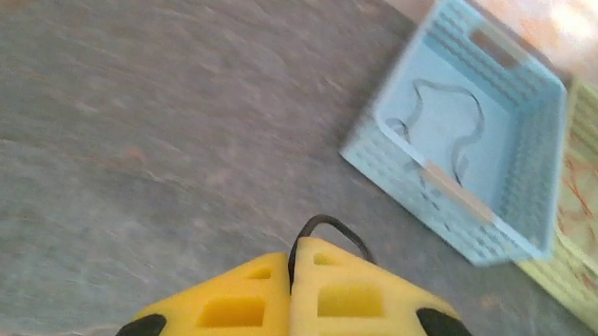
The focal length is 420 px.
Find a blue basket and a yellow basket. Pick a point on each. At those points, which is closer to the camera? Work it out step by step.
Blue basket: at (459, 135), depth ≈ 53.4 cm
Yellow basket: at (585, 275), depth ≈ 40.8 cm
Depths: 40.8 < 53.4
Closer: yellow basket
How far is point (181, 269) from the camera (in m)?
0.323
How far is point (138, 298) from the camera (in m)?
0.301
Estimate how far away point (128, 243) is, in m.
0.316
